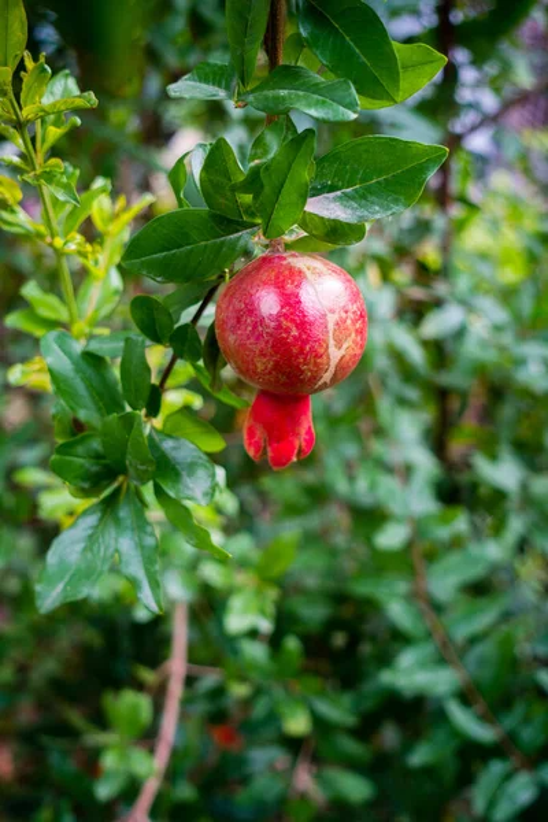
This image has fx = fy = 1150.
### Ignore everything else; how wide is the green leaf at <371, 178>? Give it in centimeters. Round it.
roughly 3 cm

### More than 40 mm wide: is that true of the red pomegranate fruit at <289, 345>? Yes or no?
yes

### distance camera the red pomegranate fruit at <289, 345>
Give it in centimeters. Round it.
roughly 43 cm

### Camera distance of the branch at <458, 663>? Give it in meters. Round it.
roughly 0.89 m

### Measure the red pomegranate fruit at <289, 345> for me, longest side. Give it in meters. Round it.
roughly 0.08 m

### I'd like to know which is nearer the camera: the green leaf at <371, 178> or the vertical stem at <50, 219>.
the green leaf

